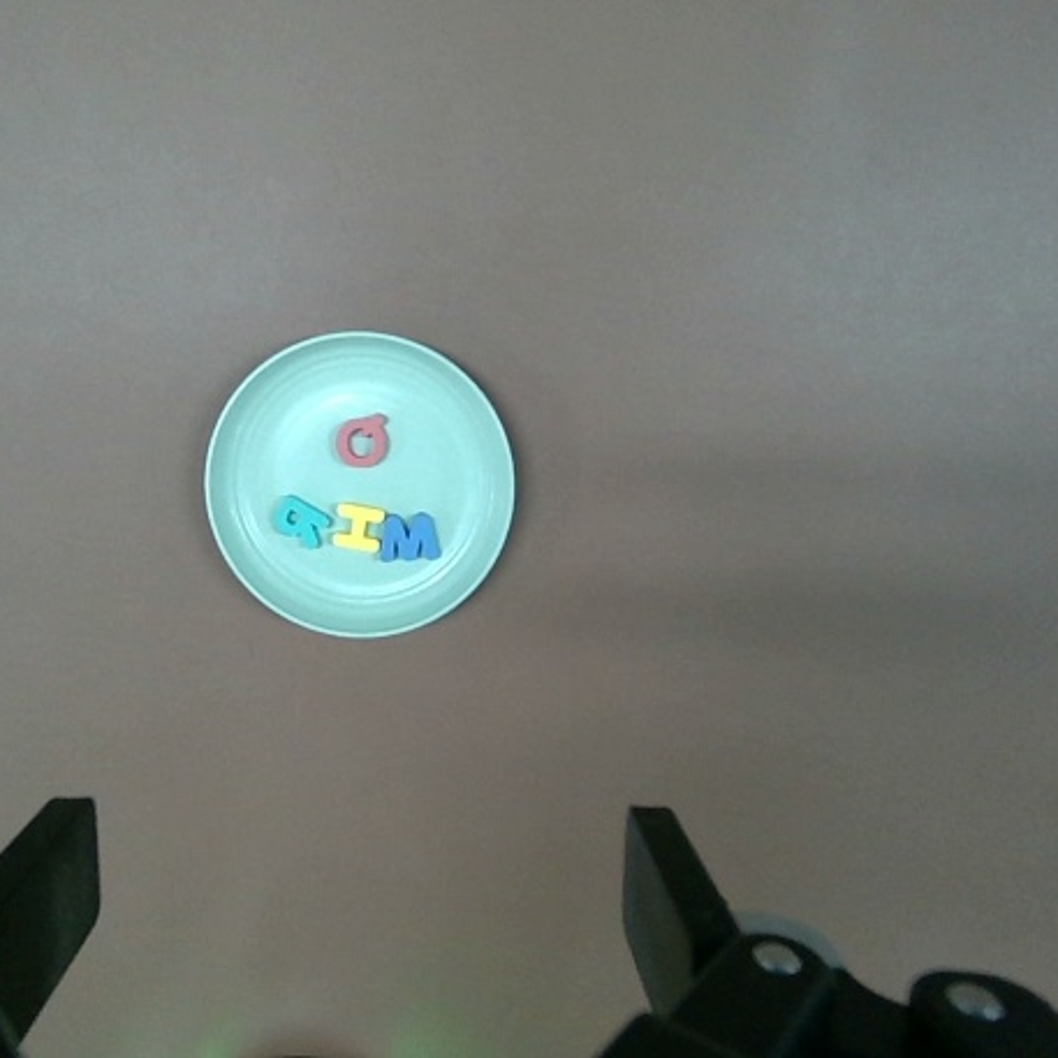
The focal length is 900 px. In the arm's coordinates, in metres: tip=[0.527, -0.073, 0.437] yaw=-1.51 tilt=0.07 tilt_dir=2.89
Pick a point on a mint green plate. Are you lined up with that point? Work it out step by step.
Mint green plate: at (445, 468)
Where the gripper would land: (419, 501)
Gap right in the image ≈ 0.018 m
Gap up in the image ≈ 0.021 m
Image right, in the arm's axes = (cos(yaw), sin(yaw)) = (cos(-1.51), sin(-1.51)) = (0.061, -0.998)
Image up, in the arm's axes = (-sin(yaw), cos(yaw)) = (0.998, 0.061)
Move = gap right × image right + gap up × image up = 0.018 × (0.061, -0.998) + 0.021 × (0.998, 0.061) = (0.022, -0.017) m
Target = tip + move = (0.527, -0.073) + (0.022, -0.017) = (0.549, -0.090) m
Length of the move = √(0.022² + (-0.017)²) = 0.028 m
Lined up (within 0.02 m)? 0.028 ≥ 0.02, so no
